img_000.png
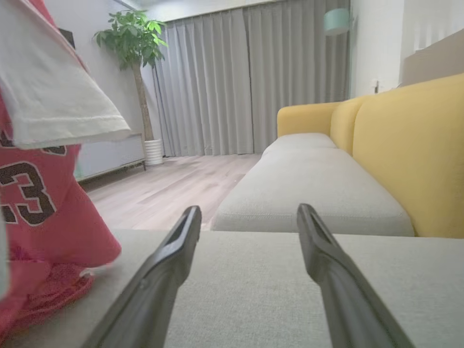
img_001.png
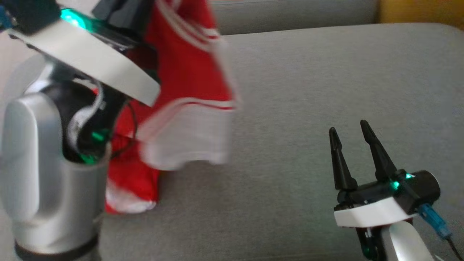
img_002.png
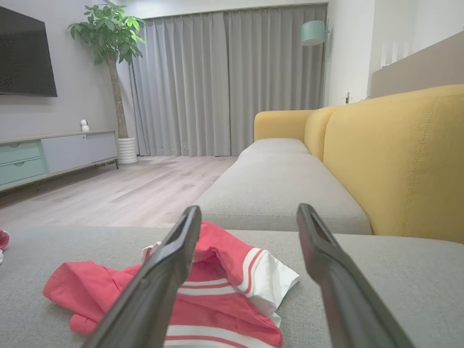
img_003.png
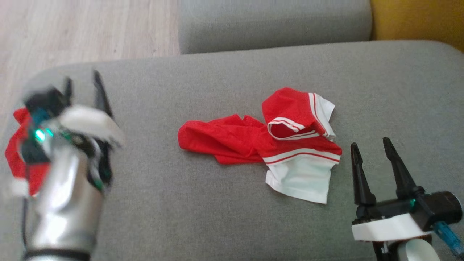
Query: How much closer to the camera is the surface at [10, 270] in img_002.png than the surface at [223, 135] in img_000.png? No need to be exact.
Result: 369 centimeters
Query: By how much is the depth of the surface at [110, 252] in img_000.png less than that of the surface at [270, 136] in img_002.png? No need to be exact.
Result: 265 centimeters
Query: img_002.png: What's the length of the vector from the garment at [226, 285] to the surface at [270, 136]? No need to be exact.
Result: about 288 centimeters
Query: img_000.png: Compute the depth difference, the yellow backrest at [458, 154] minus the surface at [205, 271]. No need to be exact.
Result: about 12 centimeters
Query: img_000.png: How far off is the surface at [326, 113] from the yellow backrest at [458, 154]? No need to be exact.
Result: about 240 centimeters
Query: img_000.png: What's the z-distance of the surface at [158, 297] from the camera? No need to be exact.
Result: about 7 centimeters
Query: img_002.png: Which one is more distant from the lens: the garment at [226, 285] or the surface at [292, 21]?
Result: the surface at [292, 21]
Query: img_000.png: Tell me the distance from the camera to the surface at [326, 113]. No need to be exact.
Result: about 271 centimeters
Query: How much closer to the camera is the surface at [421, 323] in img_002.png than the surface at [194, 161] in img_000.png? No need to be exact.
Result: 349 centimeters
